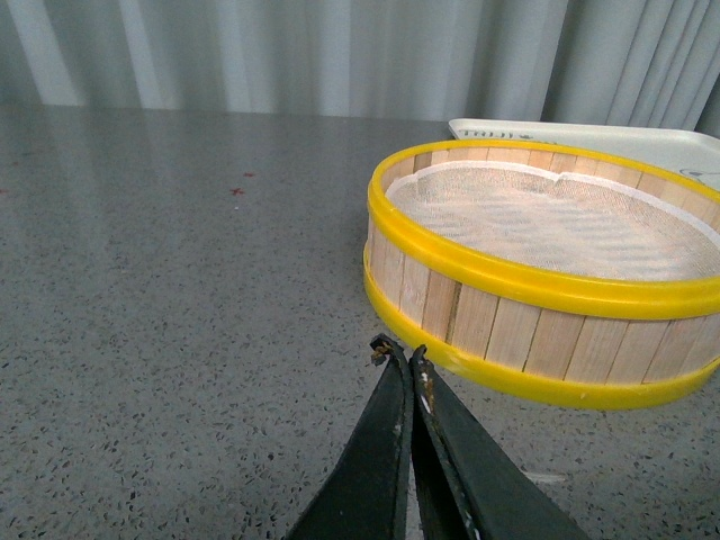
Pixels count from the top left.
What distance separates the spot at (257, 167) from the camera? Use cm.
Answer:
48.8 cm.
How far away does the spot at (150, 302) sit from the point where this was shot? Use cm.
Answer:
26.6 cm.
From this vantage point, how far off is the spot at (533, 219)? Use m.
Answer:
0.324 m.
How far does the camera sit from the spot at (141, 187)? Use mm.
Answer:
424 mm.
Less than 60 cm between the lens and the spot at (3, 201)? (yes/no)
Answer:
Yes.
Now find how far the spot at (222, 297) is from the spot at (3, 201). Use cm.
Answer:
26.1 cm.
